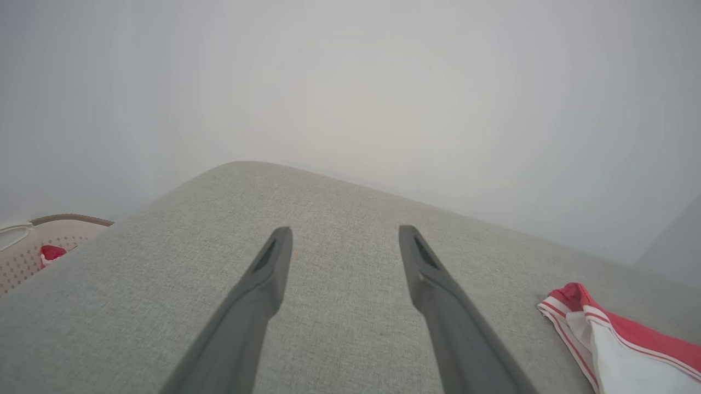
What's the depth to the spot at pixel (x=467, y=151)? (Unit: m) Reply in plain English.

The estimated depth of the spot at pixel (x=467, y=151) from the camera is 0.605 metres.

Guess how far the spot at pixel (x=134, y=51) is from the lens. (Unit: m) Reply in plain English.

The spot at pixel (x=134, y=51) is at a depth of 0.627 metres.

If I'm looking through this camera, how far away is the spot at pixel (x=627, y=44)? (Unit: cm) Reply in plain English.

From the viewpoint of this photo, the spot at pixel (x=627, y=44) is 46.9 centimetres away.

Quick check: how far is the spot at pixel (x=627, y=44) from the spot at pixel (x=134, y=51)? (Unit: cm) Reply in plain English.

Measured point to point, the spot at pixel (x=627, y=44) and the spot at pixel (x=134, y=51) are 104.4 centimetres apart.

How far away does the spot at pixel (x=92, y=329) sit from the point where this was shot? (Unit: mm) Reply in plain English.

Relative to the camera, the spot at pixel (x=92, y=329) sits at a depth of 195 millimetres.

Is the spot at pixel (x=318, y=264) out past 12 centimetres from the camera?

Yes.

